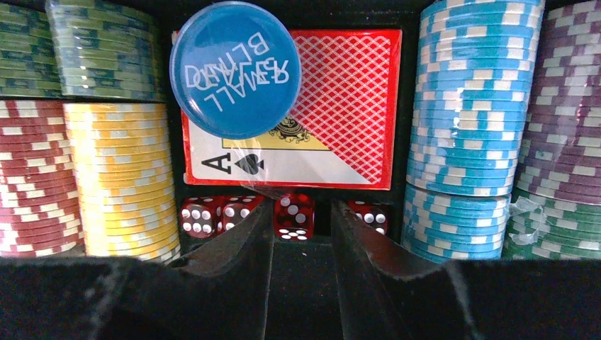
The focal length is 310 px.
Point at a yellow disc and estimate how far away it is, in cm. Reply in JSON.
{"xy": [71, 108], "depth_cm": 11.5}
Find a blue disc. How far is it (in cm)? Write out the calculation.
Location: (234, 65)
Edges: (169, 70), (300, 70)
Apparent size = 300 − 169 = 131 px
Real size ≈ 5.0 cm
Depth = focal length × real size / apparent size = 310 × 5.0 / 131 = 11.8 cm
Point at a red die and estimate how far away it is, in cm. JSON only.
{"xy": [295, 205], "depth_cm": 13.8}
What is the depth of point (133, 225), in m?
0.127
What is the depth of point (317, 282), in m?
0.164
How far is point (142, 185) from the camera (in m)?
0.126
